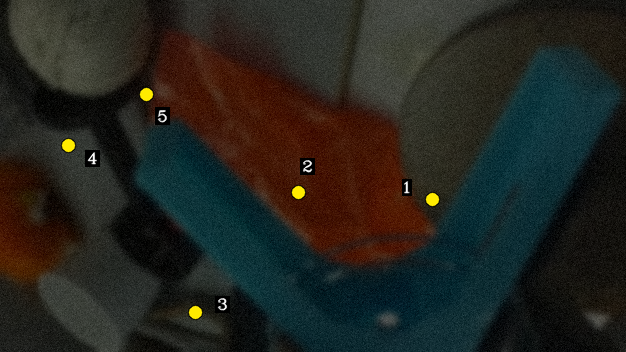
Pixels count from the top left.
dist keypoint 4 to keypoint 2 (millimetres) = 237
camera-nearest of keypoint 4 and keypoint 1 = keypoint 1
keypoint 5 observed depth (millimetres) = 485
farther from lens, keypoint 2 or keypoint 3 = keypoint 3
